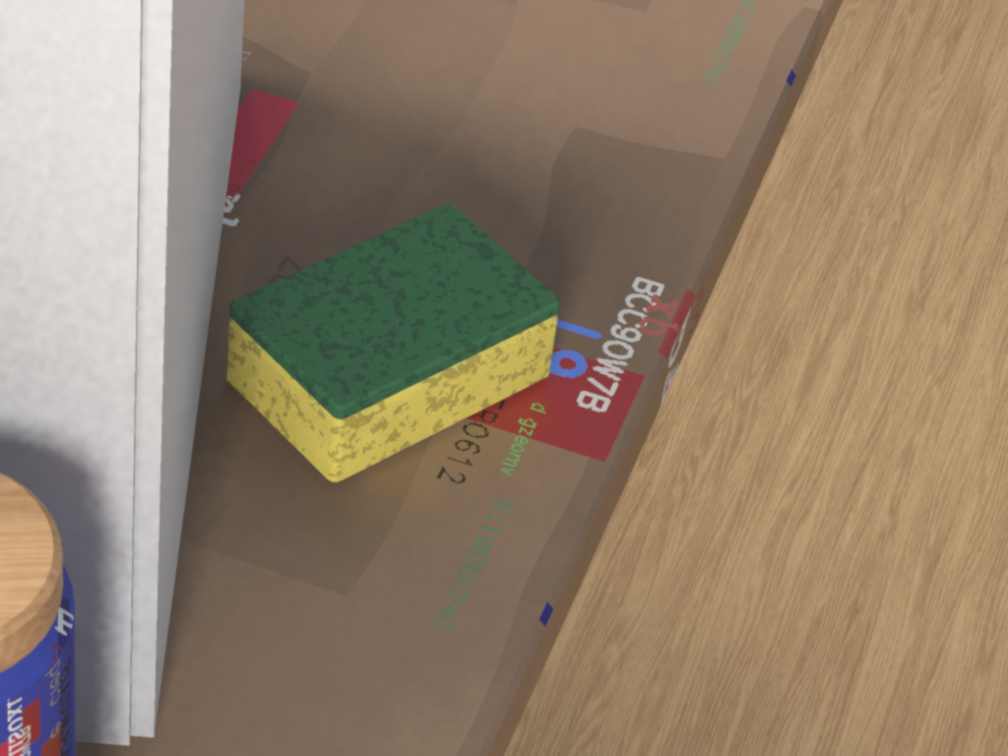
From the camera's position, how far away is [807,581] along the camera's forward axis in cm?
213.7

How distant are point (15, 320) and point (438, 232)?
0.814 ft

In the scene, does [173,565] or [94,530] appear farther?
[173,565]

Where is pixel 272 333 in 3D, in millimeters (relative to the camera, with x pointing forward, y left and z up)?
(872, 70, 14)

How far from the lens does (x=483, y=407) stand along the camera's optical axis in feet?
2.96

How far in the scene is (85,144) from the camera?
0.65 meters

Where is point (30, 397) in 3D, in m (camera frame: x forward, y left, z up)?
(0.704, 0.116, -0.005)

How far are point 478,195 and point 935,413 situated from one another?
1.35 meters

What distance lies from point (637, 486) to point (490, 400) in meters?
1.29

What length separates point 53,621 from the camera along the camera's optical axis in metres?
0.67

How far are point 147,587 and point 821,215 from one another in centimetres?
174.2

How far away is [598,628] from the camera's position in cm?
208.3

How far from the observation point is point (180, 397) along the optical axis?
79.0 centimetres

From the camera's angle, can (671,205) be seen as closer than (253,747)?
No

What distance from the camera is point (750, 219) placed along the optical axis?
2435mm

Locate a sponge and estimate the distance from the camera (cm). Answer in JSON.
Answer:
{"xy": [391, 341], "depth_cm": 87.4}

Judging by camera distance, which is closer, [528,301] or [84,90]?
[84,90]

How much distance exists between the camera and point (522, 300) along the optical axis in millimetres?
894
